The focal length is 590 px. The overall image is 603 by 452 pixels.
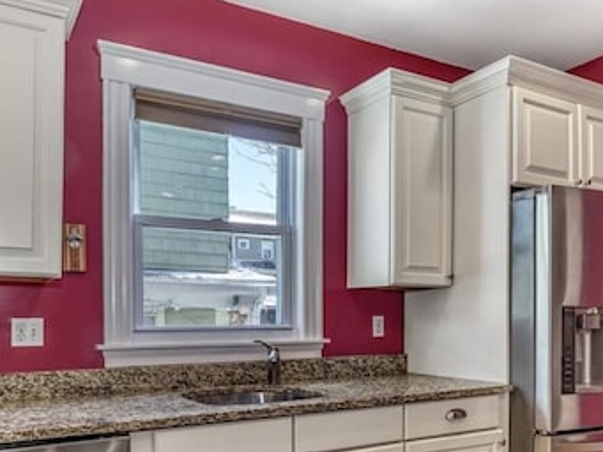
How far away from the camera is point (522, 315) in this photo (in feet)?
8.86

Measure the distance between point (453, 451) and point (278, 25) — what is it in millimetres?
2141

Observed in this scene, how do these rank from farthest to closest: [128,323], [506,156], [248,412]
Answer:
[506,156], [128,323], [248,412]

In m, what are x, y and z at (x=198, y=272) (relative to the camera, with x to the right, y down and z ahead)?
(-0.48, 0.22, 2.72)

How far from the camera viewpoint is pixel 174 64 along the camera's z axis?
2.62 meters

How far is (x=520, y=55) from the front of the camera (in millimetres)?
3608

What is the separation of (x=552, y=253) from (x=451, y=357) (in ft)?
2.33

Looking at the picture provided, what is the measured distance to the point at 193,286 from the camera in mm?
2696

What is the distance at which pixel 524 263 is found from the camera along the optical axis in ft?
8.93

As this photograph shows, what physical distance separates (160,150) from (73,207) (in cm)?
51

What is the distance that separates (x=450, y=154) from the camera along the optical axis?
3101mm

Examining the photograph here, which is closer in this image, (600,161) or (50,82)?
(50,82)

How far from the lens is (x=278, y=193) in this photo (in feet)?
9.83

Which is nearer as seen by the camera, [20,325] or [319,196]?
[20,325]

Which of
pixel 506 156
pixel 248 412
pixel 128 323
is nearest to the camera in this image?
pixel 248 412

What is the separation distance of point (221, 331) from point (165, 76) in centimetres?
116

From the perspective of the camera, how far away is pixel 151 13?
2.63m

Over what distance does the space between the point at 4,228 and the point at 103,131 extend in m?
0.70

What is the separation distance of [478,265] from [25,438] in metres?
2.15

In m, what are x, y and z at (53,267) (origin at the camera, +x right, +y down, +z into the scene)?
(-0.85, 0.14, 1.95)

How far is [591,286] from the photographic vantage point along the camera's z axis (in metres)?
2.72

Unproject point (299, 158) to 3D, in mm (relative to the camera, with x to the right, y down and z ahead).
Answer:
(-18, -330, 2991)

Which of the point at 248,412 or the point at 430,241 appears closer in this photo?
the point at 248,412
